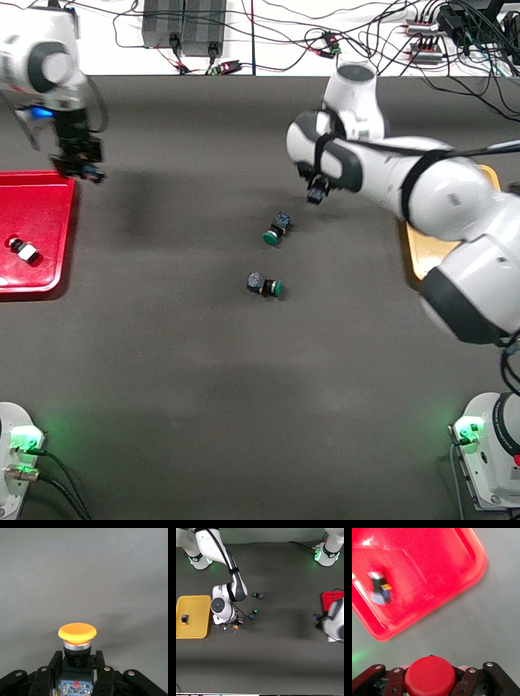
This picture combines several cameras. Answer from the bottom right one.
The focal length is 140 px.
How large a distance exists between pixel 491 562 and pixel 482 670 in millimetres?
168

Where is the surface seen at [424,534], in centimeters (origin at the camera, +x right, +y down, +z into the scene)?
(-2.0, -13.5, 23.9)

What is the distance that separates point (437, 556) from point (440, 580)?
4.3 cm

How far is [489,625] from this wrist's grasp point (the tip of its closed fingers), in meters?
0.130

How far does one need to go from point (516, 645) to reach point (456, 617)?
0.386ft

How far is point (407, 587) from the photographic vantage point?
0.292 metres

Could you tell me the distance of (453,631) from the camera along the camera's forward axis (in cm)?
27.8

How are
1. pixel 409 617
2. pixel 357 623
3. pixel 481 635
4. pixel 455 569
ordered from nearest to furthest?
pixel 455 569 < pixel 481 635 < pixel 409 617 < pixel 357 623

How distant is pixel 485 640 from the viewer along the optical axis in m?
0.252

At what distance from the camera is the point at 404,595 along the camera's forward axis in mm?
304

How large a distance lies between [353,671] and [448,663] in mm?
594

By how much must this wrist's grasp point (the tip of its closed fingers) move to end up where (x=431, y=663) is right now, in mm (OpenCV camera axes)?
(-1, -24, -56)

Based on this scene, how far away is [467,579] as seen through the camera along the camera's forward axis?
21.0 centimetres

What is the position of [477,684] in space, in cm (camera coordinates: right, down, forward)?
(2.9, 5.1, 9.3)

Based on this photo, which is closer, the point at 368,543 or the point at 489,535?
the point at 489,535

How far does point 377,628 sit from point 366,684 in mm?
289

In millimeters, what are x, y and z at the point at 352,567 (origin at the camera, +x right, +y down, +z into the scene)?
(-210, -112, 350)

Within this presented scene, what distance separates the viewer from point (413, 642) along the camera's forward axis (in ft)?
1.119

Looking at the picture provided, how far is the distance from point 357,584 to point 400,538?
0.181m

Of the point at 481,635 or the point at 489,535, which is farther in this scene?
the point at 481,635

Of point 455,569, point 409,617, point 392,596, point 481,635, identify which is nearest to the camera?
point 455,569

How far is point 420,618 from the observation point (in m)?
0.306

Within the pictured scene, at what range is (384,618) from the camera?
1.179 ft

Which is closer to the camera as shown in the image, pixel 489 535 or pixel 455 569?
pixel 489 535

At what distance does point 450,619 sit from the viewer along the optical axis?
0.272 metres

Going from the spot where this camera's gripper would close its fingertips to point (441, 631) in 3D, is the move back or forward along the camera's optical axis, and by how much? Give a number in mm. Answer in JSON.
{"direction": "forward", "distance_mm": 127}

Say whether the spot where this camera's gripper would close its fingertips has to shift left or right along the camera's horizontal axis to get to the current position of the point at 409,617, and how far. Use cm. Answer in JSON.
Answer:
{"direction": "left", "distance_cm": 5.6}
